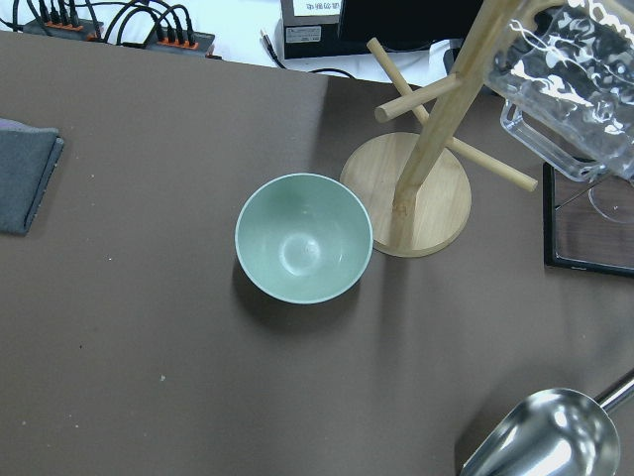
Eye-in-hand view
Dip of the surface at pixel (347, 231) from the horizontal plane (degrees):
53
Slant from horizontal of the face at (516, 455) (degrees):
4
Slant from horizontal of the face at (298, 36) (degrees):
85
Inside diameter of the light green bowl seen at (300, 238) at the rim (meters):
0.125
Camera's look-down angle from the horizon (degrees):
72
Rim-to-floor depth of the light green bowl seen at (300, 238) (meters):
0.047
